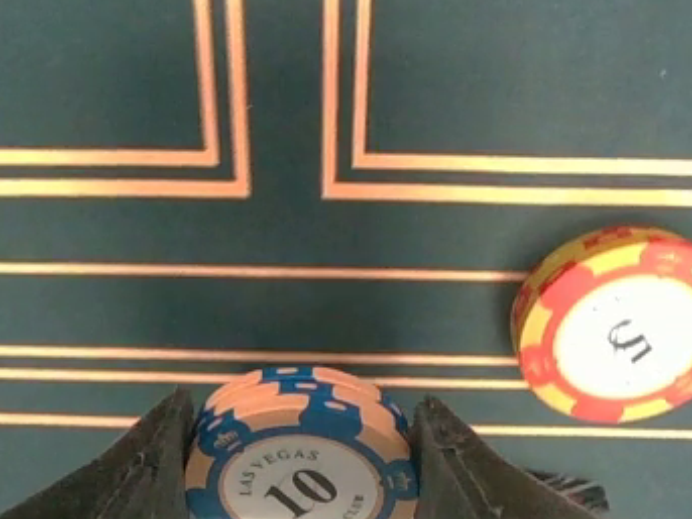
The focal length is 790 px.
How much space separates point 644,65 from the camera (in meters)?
0.133

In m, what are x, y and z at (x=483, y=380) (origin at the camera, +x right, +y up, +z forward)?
(0.029, -0.026, 0.166)

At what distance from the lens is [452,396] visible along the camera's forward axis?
16.8cm

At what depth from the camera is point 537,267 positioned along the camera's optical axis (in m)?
0.151

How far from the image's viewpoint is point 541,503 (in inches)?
3.67

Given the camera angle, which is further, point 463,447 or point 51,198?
point 51,198

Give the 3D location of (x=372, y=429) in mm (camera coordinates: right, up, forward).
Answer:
(4, -27, 127)

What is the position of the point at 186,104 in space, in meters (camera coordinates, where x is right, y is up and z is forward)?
(-0.027, 0.026, 0.135)

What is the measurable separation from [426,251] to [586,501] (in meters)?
0.076

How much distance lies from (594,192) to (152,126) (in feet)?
0.259

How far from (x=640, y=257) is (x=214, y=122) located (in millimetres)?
76

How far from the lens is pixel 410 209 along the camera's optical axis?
0.145 meters

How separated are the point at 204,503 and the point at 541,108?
8.9cm

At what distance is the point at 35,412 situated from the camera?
17.0 centimetres

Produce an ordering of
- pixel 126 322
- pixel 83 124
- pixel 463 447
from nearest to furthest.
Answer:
pixel 463 447 < pixel 83 124 < pixel 126 322

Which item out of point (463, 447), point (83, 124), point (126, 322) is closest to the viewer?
point (463, 447)

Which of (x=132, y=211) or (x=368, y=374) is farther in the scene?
(x=368, y=374)

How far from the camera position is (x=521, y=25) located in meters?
0.129

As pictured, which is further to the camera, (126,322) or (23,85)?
(126,322)

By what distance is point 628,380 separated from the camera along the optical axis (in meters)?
0.150

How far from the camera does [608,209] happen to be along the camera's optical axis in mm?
146

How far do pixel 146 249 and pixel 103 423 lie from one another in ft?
0.154

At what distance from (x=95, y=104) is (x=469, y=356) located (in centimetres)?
8.7
